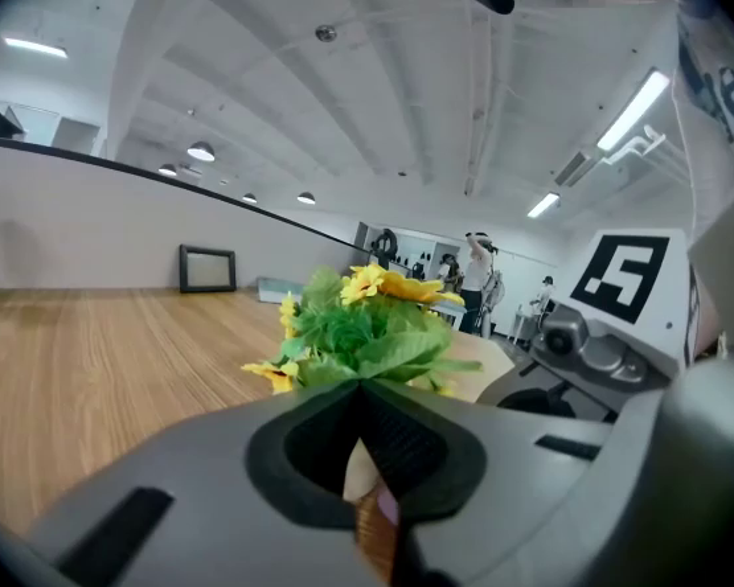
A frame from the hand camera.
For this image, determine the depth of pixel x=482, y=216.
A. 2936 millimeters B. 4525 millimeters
B.
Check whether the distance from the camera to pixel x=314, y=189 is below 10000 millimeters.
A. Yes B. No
A.
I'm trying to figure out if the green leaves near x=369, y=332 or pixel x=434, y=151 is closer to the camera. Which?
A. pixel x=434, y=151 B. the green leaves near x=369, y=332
B.
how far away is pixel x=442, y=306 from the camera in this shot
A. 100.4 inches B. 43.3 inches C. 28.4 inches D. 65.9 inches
D.
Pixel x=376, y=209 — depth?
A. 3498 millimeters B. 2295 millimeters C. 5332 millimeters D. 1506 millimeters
C.
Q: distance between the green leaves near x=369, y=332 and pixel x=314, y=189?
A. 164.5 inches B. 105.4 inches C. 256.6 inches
C.
